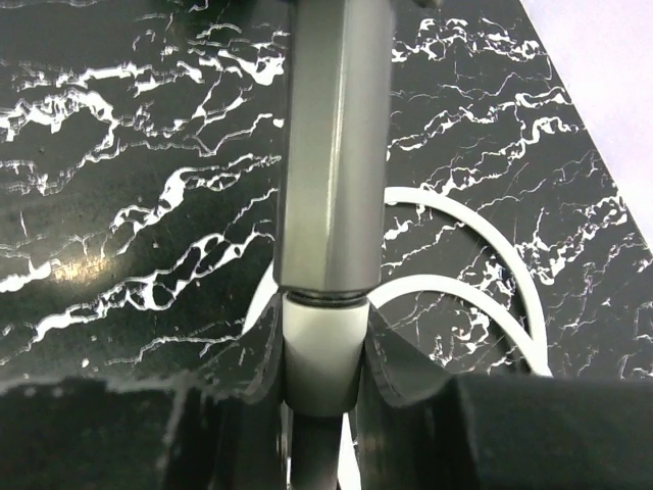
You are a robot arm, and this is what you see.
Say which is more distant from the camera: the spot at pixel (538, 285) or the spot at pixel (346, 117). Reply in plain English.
For the spot at pixel (538, 285) versus the spot at pixel (346, 117), the deeper object is the spot at pixel (538, 285).
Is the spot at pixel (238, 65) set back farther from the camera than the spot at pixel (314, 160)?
Yes.
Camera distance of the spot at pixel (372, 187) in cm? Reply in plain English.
The estimated depth of the spot at pixel (372, 187) from the camera is 9.6 centimetres.
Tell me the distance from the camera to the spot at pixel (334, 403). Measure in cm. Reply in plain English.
The spot at pixel (334, 403) lies at roughly 10.6 centimetres from the camera.
